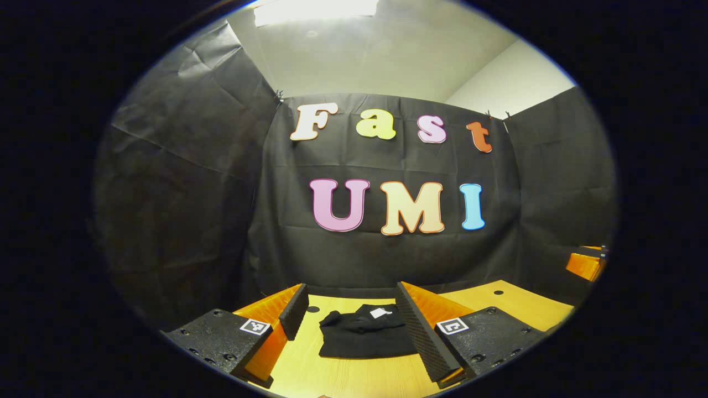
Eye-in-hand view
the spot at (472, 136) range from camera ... 81.7 cm
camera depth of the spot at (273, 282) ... 82.6 cm
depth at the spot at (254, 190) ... 87.1 cm
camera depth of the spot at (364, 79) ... 172.1 cm
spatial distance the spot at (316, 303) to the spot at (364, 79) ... 251.6 cm
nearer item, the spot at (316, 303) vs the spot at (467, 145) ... the spot at (316, 303)
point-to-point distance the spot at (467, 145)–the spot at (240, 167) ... 123.1 cm
